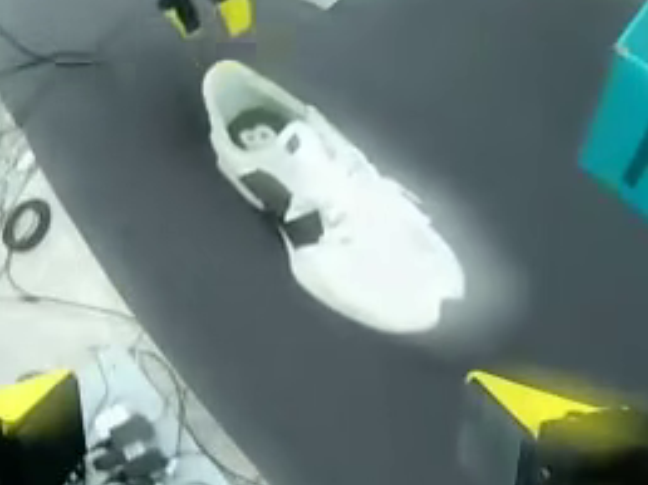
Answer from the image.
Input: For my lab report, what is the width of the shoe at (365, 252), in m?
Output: approximately 0.096 m
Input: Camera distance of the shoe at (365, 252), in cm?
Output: approximately 39.6 cm
